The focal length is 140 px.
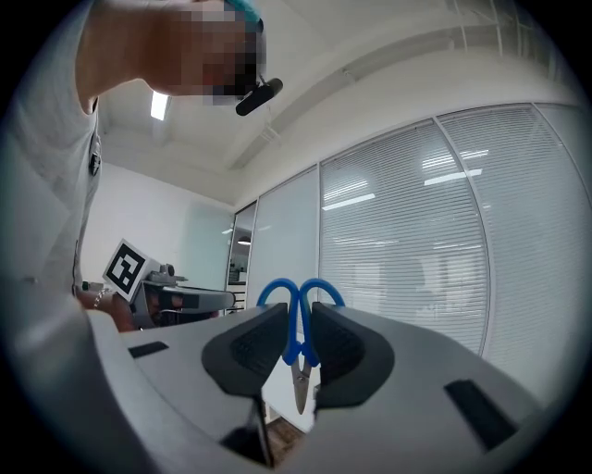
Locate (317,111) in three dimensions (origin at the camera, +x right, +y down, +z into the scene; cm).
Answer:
(28.8, -168.0, 153.0)

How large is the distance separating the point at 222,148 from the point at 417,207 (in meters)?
3.010

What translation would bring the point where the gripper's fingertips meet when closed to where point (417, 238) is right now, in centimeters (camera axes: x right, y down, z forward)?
(69.9, -3.3, 54.6)

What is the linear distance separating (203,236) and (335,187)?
2088 mm

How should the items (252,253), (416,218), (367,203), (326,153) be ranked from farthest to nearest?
(252,253)
(326,153)
(367,203)
(416,218)

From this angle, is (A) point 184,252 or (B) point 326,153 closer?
(B) point 326,153

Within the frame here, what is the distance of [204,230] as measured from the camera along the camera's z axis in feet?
6.726

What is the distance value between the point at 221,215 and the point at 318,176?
1840mm

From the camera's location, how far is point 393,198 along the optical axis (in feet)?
2.619

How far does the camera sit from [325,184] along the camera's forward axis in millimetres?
1218

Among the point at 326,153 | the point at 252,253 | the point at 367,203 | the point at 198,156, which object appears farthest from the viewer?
the point at 198,156

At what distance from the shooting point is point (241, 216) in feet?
7.772

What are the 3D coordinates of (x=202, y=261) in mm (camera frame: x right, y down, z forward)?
(-1508, 427, 1966)

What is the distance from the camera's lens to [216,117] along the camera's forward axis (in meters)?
1.634

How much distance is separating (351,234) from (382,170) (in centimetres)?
53.5

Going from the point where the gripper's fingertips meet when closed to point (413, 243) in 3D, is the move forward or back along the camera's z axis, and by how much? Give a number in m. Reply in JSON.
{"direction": "forward", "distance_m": 0.561}

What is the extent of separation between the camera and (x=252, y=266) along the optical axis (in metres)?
1.674

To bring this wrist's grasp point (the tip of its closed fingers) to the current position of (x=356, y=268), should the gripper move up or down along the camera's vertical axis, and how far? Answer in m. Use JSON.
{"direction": "down", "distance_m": 0.168}

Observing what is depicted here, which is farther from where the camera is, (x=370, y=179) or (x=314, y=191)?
(x=314, y=191)

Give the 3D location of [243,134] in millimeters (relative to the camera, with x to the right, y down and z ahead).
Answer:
(-871, -1652, 1937)

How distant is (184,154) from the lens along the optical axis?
1.891 meters

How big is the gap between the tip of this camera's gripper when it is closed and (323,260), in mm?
990

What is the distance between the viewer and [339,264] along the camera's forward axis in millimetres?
964

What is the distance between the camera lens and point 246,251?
2.089 meters

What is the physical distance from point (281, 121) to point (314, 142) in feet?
3.122

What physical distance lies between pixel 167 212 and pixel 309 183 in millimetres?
2108

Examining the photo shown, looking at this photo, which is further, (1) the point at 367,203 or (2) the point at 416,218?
(1) the point at 367,203
